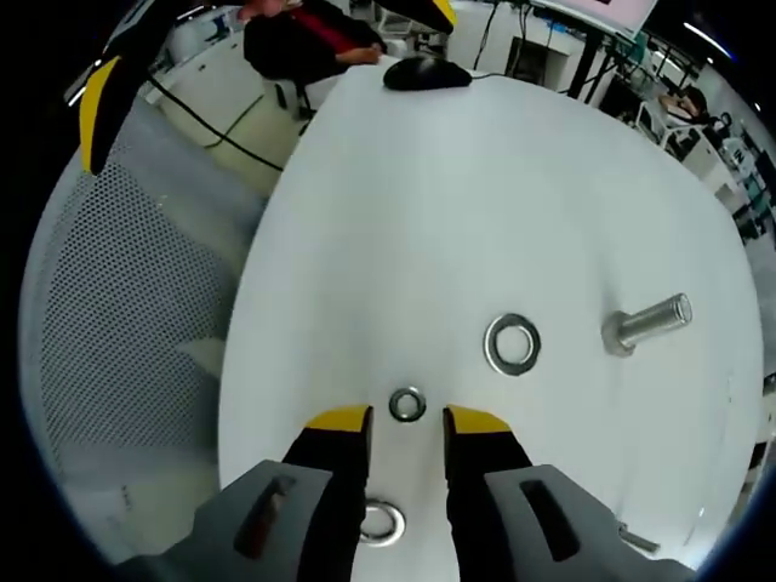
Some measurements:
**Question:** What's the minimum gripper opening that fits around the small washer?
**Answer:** around 2 cm

